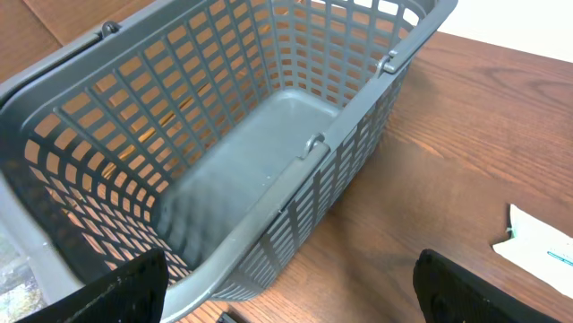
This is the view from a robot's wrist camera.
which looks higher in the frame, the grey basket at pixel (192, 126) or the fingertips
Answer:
The grey basket at pixel (192, 126)
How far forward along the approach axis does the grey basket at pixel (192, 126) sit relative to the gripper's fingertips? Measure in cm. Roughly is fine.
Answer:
About 36 centimetres
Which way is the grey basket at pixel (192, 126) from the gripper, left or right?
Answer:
Left
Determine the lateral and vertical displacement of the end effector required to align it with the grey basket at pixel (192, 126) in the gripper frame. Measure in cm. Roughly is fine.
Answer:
Left by 15 centimetres; down by 8 centimetres
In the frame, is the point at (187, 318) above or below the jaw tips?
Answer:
Below
